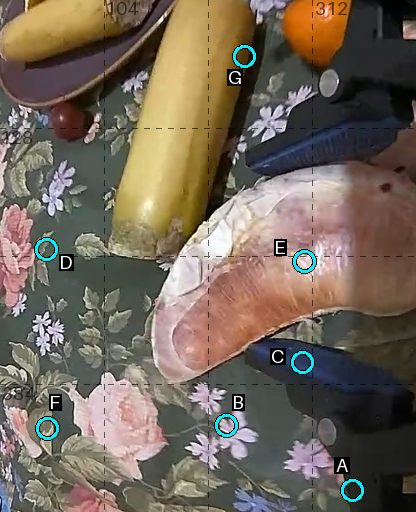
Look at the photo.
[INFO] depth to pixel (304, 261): 4.0 inches
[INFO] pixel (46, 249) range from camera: 7.2 inches
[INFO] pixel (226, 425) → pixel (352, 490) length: 2.2 inches
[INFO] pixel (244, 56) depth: 5.1 inches
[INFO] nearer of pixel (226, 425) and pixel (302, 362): pixel (302, 362)
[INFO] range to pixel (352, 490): 2.7 inches
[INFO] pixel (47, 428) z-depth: 6.1 inches
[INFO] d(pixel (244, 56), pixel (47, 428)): 7.2 inches
